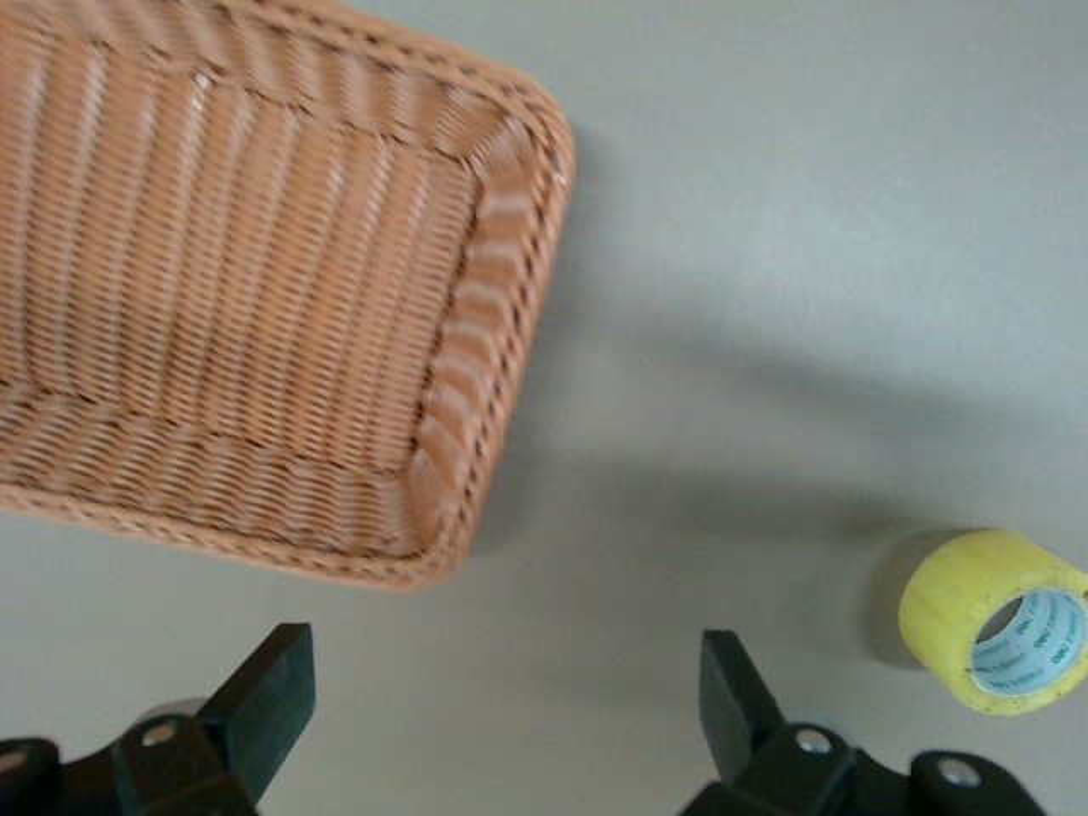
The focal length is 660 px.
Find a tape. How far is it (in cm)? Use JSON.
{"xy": [991, 607], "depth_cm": 39.4}
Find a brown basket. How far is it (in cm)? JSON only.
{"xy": [281, 213], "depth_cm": 32.5}
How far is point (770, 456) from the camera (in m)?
0.402
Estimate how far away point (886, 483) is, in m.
0.418
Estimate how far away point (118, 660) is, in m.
0.393
